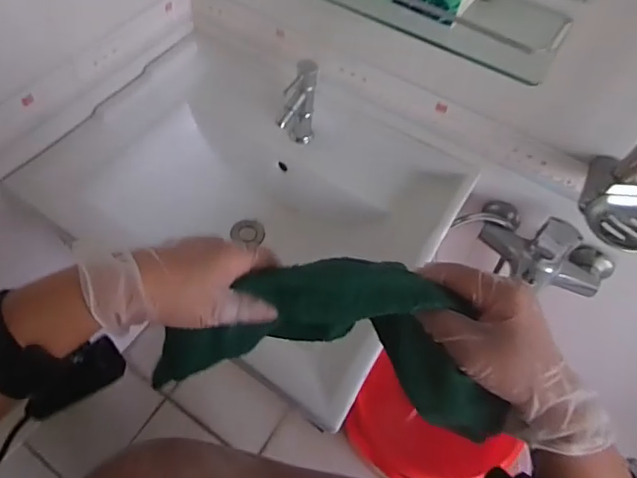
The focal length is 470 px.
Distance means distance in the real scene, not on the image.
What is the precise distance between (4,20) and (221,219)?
1.570 feet

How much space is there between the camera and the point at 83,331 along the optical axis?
31.2 cm

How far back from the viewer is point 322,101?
80.1 cm

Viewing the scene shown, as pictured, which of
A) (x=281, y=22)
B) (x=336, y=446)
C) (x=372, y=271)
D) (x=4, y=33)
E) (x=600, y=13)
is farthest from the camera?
(x=336, y=446)

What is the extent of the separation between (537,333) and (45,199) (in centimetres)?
71.8

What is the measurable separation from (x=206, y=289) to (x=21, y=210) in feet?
1.799

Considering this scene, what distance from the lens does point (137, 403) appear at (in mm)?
1292

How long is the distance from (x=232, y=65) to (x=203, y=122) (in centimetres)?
12.1

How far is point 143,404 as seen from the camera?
1.291 m

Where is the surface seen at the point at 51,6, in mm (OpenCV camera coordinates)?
(-384, -334, 625)

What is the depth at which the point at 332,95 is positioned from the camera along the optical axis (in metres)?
0.793

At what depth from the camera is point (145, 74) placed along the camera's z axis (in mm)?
811

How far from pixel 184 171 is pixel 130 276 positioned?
61.5cm

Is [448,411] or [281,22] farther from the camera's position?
[281,22]

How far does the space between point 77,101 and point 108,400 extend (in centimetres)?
87.4

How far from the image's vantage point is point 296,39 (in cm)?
78.2

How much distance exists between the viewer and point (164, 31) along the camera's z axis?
31.94 inches

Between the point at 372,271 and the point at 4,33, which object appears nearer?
the point at 372,271

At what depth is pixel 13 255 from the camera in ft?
2.326

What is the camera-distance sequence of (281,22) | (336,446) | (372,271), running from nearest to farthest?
1. (372,271)
2. (281,22)
3. (336,446)

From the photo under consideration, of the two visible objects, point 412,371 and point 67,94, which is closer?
point 412,371

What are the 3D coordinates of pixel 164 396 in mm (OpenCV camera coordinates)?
(-426, 427, 1308)

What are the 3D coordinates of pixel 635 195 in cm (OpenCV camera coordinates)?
(37.6, -5.4, 59.0)
